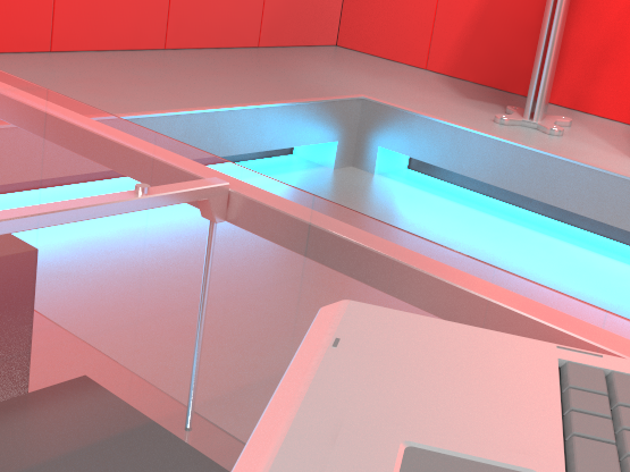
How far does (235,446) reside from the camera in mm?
383

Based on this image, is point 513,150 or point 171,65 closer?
point 513,150

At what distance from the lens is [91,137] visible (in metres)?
0.76

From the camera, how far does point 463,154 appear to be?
3.19 meters

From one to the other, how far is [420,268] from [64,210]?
215 millimetres

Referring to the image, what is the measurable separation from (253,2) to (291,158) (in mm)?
862

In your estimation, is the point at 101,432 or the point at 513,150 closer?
the point at 101,432

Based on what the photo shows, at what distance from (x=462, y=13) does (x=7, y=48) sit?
1.80 metres

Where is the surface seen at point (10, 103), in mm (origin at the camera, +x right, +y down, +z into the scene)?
(-251, -109, 829)

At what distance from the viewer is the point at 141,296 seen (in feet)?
1.64

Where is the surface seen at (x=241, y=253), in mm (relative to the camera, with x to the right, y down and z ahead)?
(-42, 10, 576)

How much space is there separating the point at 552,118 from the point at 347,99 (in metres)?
0.70

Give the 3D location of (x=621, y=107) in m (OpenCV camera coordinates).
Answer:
(1.12, -0.47, 3.65)

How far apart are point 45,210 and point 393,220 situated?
2.41 m

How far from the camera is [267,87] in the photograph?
3331 mm

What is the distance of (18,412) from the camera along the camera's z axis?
38 cm

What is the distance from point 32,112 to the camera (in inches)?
31.9

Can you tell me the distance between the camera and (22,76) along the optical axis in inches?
117

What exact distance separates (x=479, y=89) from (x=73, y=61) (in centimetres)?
157

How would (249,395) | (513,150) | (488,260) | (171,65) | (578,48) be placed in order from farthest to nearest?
(578,48) → (171,65) → (513,150) → (488,260) → (249,395)

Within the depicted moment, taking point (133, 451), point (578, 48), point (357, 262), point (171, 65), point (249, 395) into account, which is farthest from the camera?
point (578, 48)

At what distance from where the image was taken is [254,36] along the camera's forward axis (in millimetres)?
4080

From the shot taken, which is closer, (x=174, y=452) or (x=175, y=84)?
(x=174, y=452)
